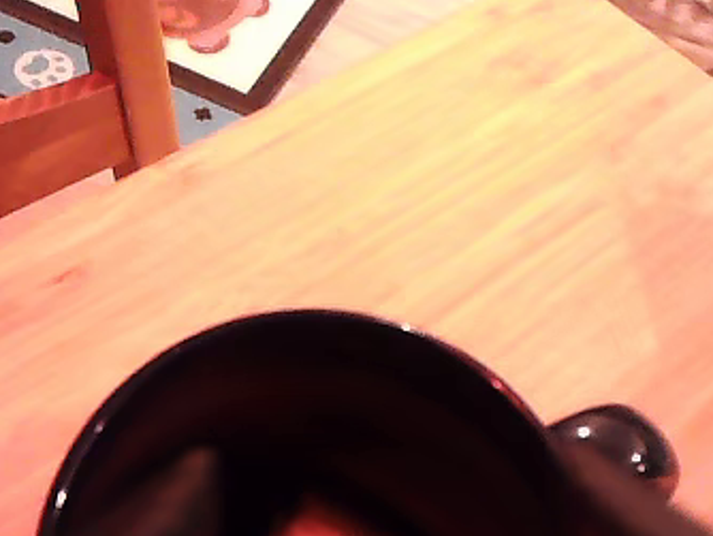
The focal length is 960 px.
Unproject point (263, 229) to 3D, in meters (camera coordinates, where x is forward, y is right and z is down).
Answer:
(0.292, -0.028, -0.012)

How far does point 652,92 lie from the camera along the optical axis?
1.156 feet

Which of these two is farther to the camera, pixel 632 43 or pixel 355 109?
pixel 632 43

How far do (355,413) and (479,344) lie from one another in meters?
0.110

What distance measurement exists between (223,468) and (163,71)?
0.352m

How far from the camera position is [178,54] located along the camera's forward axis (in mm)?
1349

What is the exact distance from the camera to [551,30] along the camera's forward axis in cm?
36.6

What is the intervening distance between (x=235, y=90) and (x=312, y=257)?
3.539 ft

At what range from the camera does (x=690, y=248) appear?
0.310m

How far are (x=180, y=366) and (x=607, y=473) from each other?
71 mm

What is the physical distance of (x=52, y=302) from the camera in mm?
267

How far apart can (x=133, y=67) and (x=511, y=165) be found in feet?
0.764

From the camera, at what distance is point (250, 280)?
28.0 cm

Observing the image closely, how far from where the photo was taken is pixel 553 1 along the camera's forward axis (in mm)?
377

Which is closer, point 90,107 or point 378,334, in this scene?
point 378,334

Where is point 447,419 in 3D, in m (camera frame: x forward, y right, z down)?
(0.166, 0.016, 0.026)

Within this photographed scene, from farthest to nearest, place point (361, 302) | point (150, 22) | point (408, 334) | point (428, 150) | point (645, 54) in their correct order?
point (150, 22)
point (645, 54)
point (428, 150)
point (361, 302)
point (408, 334)

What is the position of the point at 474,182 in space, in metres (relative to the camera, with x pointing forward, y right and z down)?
(0.315, 0.039, -0.028)

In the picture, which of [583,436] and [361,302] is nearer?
[583,436]

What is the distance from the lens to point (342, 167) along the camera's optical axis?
31.1 centimetres

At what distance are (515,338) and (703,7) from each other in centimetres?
155.1

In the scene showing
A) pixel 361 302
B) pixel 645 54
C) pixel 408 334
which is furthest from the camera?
pixel 645 54

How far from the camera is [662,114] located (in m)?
0.346
